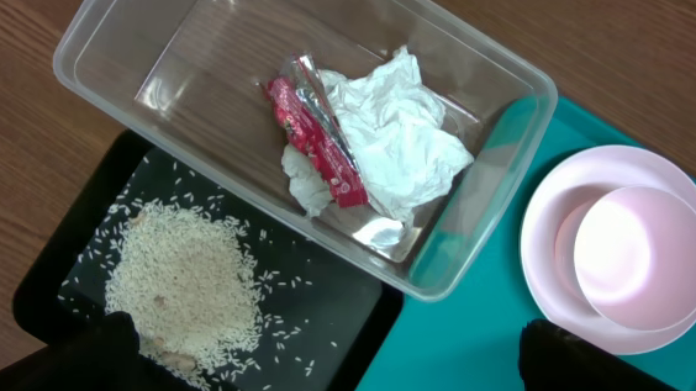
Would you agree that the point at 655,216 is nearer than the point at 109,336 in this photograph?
No

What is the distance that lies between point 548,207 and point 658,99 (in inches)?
6.67

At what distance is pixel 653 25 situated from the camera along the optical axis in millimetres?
416

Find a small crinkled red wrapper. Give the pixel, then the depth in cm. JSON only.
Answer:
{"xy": [316, 143], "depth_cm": 32.3}

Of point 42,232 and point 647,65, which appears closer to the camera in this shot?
point 42,232

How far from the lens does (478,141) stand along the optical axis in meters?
0.382

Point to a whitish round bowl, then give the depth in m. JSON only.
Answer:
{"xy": [632, 254], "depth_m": 0.384}

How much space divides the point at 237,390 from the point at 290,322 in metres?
0.075

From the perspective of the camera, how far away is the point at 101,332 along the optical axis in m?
0.079

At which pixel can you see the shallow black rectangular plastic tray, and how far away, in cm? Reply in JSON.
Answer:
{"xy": [342, 310], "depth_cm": 36.2}

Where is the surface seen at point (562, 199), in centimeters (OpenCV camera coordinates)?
(19.8, 0.3, 37.9)

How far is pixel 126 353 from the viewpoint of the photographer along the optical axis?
89 mm

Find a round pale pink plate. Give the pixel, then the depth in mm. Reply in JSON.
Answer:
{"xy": [546, 205], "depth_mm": 376}

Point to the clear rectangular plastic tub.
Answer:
(94, 62)

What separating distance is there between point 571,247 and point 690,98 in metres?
0.224

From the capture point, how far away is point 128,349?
3.56 inches

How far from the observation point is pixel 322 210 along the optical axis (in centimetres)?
35.8

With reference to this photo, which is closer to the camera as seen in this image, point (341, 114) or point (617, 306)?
point (341, 114)

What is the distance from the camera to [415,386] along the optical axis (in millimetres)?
364

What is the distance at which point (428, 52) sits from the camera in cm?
34.1

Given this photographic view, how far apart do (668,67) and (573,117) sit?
0.125 metres

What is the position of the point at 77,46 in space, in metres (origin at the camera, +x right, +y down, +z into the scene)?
(-0.187, -0.103, 0.266)
